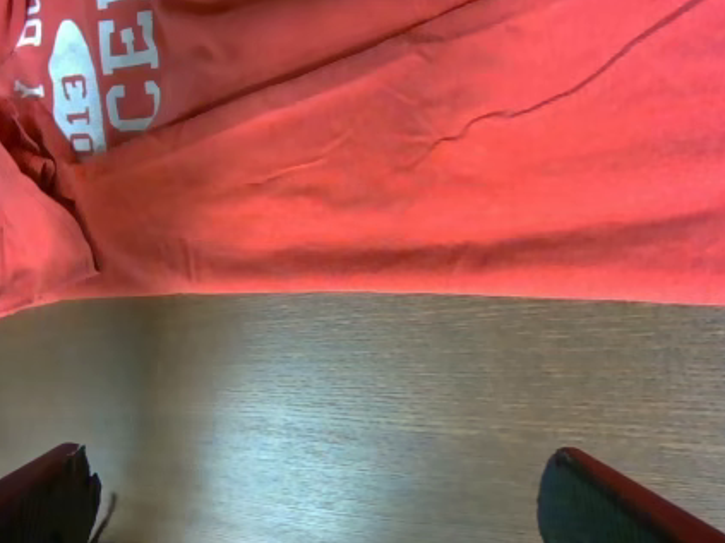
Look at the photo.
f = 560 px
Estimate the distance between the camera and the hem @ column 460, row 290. roughly 25.7 centimeters
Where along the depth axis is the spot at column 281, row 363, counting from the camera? roughly 33.1 centimeters
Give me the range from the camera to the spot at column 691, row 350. roughly 22.2 centimeters
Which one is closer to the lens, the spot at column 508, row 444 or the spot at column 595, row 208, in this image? the spot at column 595, row 208
